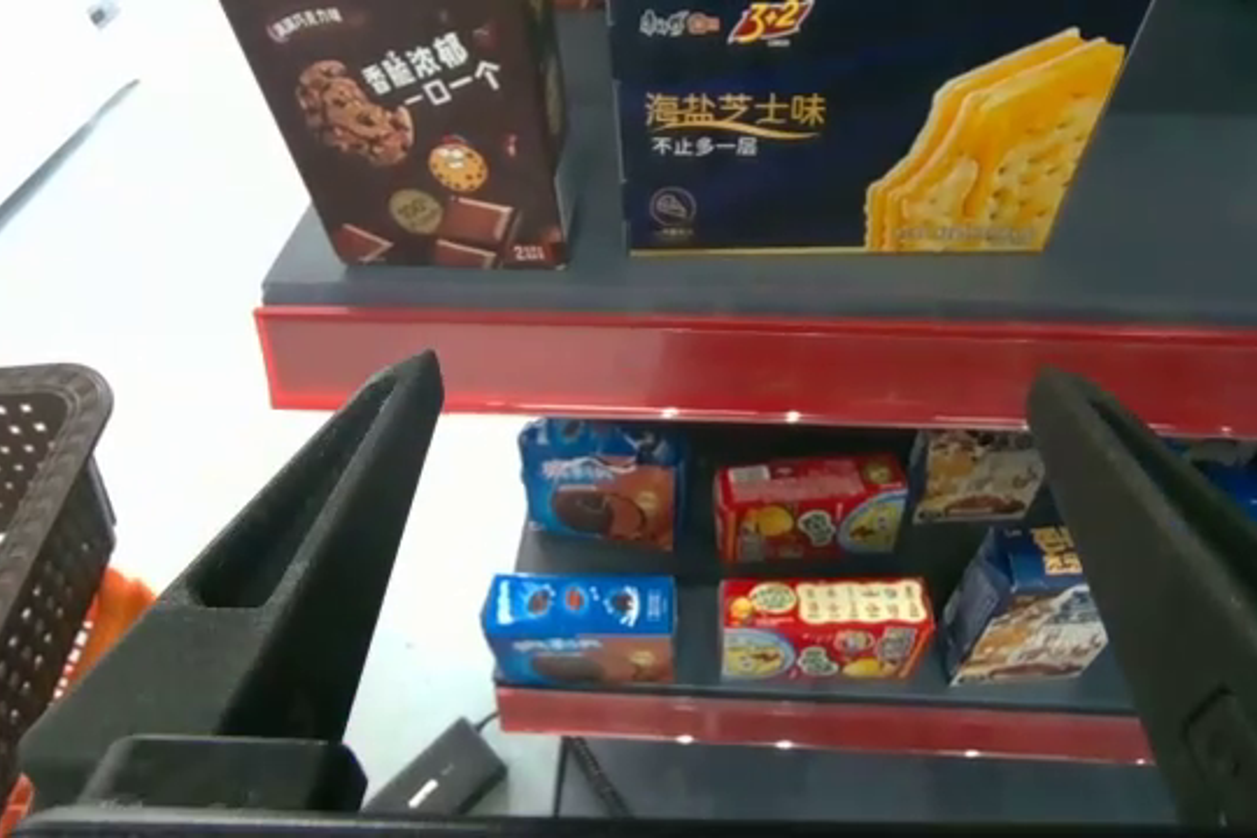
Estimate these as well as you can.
Q1. Camera directions only: what left/right, up/down and forward/back move takes the cookie box at (836, 627) to the dark blue cracker box at (1023, 625)?
A1. 0.119 m to the right, 0.007 m up, 0.022 m back

Q2. If a person carried the black basket at (8, 662) to the dark blue cracker box at (1023, 625), would they be moving it farther from the camera or closer to the camera?
A2. farther

Q3. In the picture, would the dark blue cracker box at (1023, 625) be moved right or left to get to the black basket at (8, 662)?
A3. left

